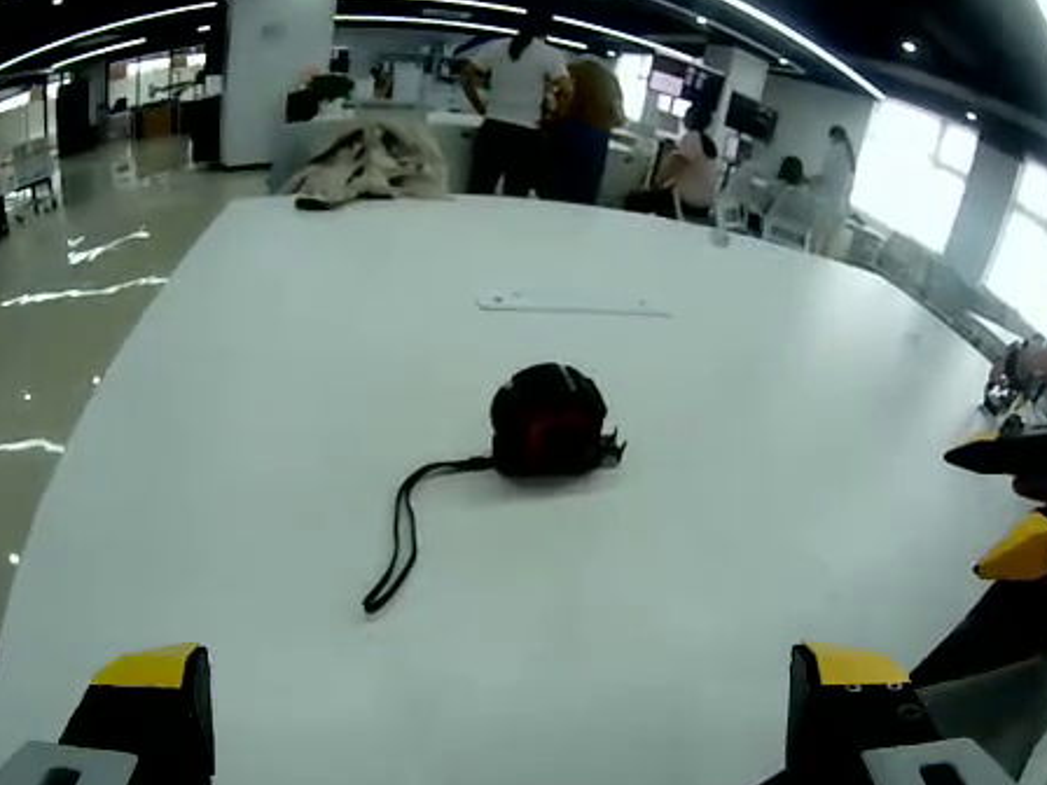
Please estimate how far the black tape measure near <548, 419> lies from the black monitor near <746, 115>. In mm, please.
approximately 4508 millimetres

